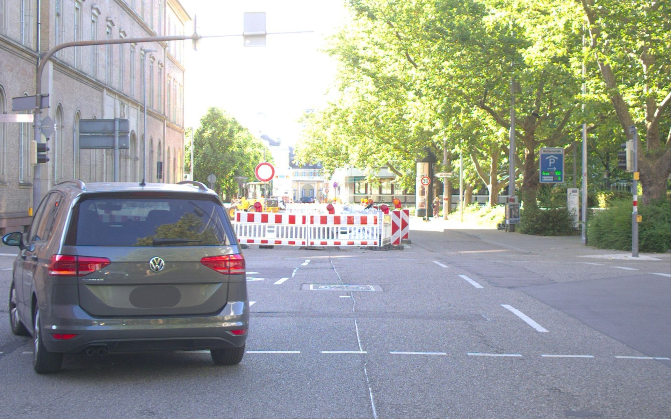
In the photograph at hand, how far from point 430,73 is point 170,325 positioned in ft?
157

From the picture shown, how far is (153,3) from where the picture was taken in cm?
6101

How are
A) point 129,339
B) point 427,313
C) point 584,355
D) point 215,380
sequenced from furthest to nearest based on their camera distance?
1. point 427,313
2. point 584,355
3. point 215,380
4. point 129,339

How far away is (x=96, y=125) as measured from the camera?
43.1 m

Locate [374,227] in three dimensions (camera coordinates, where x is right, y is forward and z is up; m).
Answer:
(1.46, 42.87, -0.78)

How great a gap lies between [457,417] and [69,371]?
3237 millimetres

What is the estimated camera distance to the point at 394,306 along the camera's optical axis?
52.2 feet

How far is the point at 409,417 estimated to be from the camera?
818cm

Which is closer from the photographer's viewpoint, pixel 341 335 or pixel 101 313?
pixel 101 313

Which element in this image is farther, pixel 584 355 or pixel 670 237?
pixel 670 237

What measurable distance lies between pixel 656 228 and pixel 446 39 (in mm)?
23198

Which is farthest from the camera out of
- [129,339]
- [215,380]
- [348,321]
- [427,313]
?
[427,313]

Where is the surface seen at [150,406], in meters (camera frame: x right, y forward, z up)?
(-1.33, 8.71, -1.45)

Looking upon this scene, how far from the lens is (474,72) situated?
4885cm

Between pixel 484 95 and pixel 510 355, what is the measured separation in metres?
41.5

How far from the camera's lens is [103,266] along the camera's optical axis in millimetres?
9147

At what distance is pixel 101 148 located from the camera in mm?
46657

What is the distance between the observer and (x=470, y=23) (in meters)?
47.4

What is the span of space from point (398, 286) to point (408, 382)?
9552 mm

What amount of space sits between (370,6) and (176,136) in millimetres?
20132

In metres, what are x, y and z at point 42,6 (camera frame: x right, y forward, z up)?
(-9.30, 38.27, 6.32)

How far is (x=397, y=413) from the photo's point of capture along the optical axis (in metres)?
8.35

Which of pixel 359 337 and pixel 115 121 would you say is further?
pixel 115 121
